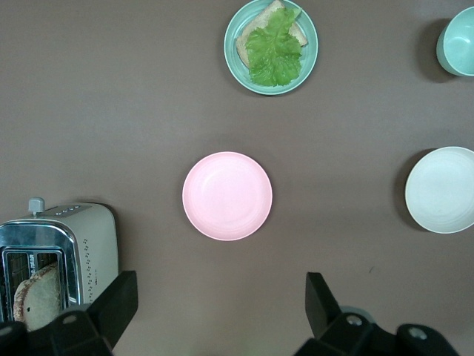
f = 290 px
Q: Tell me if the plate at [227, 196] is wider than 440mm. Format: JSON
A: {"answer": false}
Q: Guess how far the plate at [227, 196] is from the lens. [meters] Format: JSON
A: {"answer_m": 0.661}
